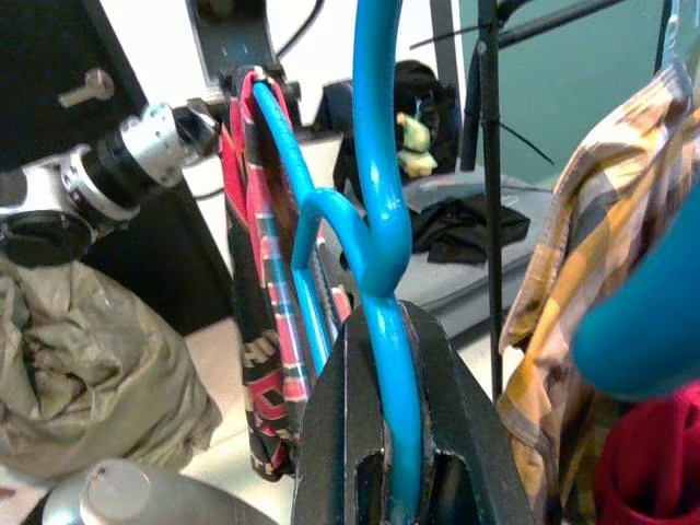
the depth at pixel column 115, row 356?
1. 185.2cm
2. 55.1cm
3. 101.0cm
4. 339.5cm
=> 3
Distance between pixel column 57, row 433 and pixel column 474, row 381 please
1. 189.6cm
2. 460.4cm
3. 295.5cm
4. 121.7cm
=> 4
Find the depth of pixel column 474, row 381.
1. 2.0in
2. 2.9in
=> 2
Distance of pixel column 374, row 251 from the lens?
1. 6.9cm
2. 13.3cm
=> 1
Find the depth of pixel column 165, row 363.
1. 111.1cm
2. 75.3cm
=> 1
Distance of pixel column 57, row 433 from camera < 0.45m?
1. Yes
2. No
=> 2
